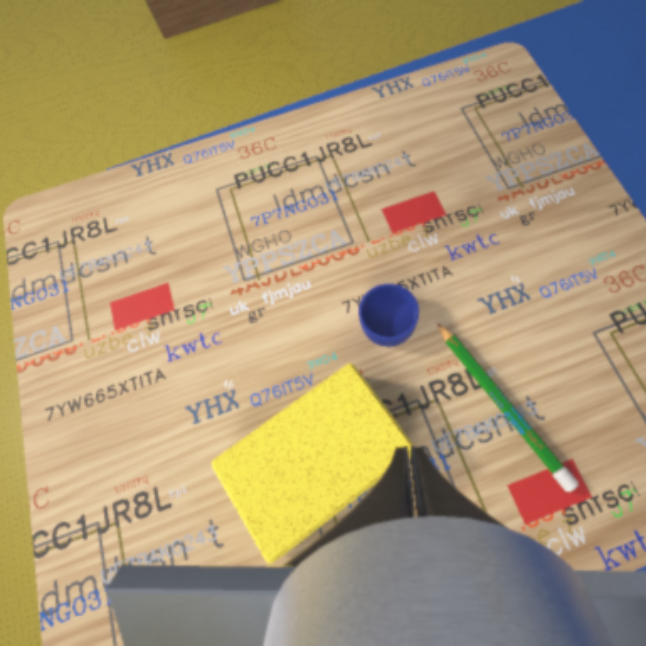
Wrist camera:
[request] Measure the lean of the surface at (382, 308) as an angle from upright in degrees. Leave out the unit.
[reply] 89
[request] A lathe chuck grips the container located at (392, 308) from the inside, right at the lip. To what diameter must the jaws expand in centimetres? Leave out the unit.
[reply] 3.3
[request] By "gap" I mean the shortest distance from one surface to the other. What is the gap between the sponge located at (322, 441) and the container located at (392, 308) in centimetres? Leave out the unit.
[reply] 2.2
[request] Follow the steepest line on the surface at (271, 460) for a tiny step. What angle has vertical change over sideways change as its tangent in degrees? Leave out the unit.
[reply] 0
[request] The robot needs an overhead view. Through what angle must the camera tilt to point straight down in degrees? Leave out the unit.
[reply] 22
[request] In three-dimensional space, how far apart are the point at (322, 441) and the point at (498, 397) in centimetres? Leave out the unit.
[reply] 10.5
